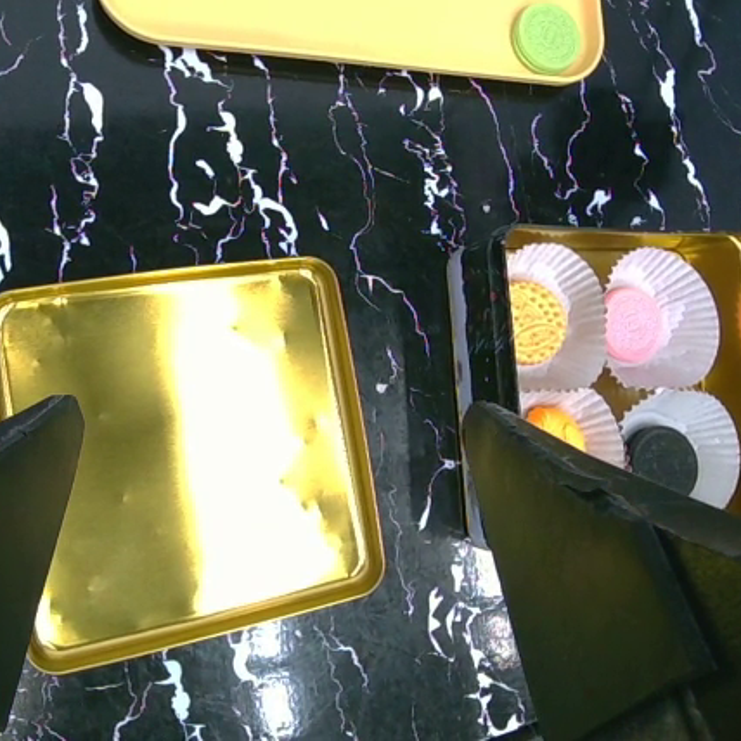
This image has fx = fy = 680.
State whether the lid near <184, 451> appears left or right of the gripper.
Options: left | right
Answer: left
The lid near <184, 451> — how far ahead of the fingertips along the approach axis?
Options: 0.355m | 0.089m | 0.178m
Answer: 0.089m
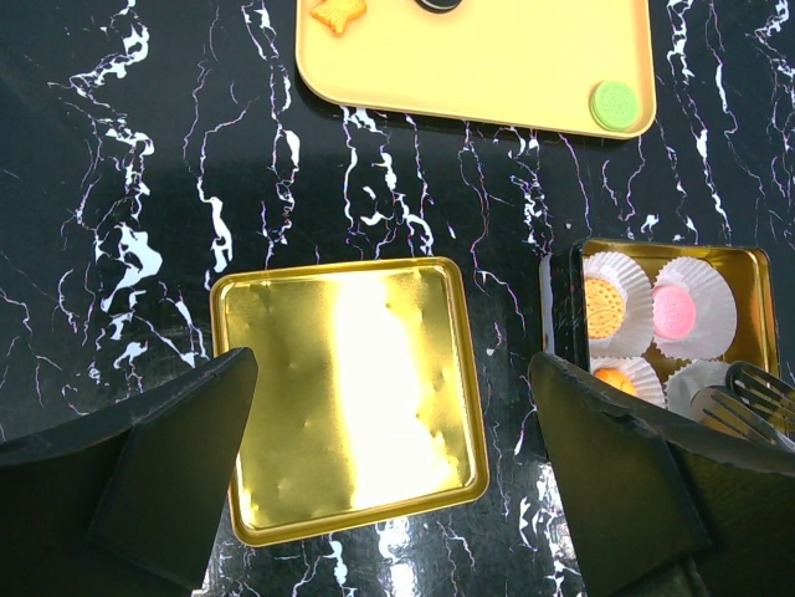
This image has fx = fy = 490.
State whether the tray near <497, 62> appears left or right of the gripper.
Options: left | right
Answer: right
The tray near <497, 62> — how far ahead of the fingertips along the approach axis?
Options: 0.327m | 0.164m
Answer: 0.327m
